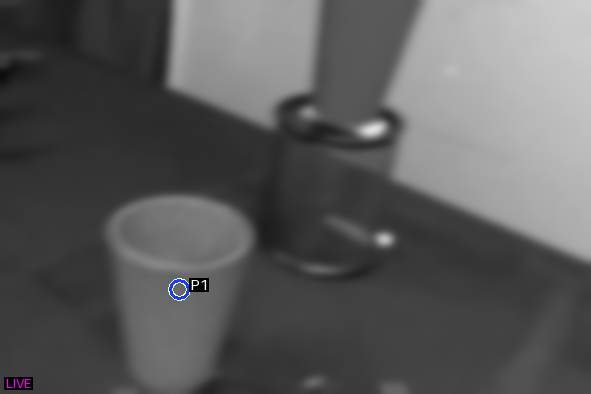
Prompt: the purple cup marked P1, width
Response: About 55 mm across.

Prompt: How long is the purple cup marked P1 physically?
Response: 97 mm end to end.

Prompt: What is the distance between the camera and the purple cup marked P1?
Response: 244 mm or so.

